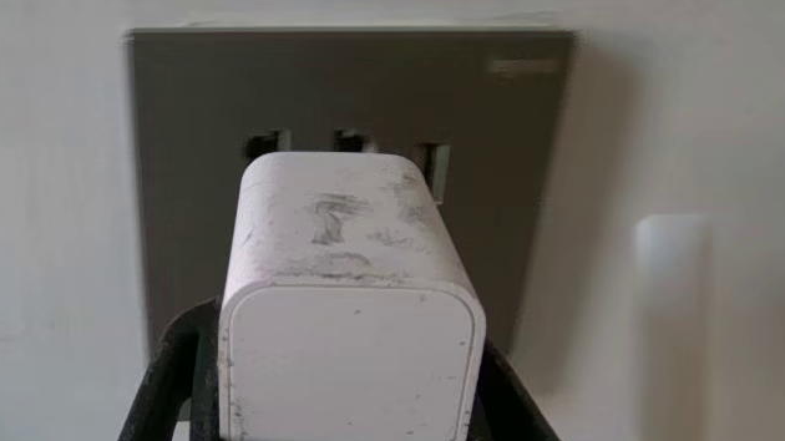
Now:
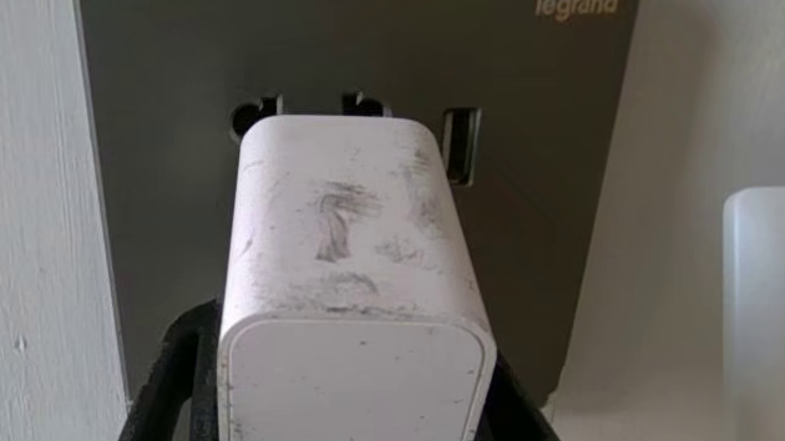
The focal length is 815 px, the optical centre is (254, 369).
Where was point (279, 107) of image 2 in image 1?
[283, 140]
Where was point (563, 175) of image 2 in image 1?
[511, 199]
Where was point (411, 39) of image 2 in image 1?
[392, 89]
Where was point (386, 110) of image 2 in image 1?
[372, 144]
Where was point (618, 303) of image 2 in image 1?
[556, 303]
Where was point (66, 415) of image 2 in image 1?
[94, 385]
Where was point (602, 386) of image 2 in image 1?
[542, 372]
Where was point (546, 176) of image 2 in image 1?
[497, 199]
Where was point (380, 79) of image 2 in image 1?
[367, 118]
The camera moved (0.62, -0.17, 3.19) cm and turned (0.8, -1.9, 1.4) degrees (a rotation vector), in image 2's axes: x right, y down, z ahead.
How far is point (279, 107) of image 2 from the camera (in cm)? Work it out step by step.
Match in image 1: (283, 140)
Lens distortion: small
With the camera's turn undone = (283, 140) rotated by (-0.8, 1.9, -1.4) degrees = (304, 151)
Parallax in y = 151 - 107 = 44 px
Pixels from centre = 151 - 369 = -218 px
Depth = (focal length × move down - pixels from centre × move ahead) / parallax = (815 × (-0.17) - (-218) × 3.19) / 44 = (-138.55 - (-695.42)) / 44 = 556.87 / 44 = 12.7 cm
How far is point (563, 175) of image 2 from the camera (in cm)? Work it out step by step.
Match in image 1: (511, 199)
Lens distortion: small
With the camera's turn undone = (511, 199) rotated by (-0.8, 1.9, -1.4) degrees = (536, 202)
Parallax in x = 536 - 563 = -27 px
Pixels from centre = 536 - 254 = 282 px
Depth = (focal length × move right - pixels from centre × move ahead) / parallax = (815 × 0.62 - 282 × 3.19) / (-27) = (505.3 - 899.58) / (-27) = -394.28 / (-27) = 14.6 cm
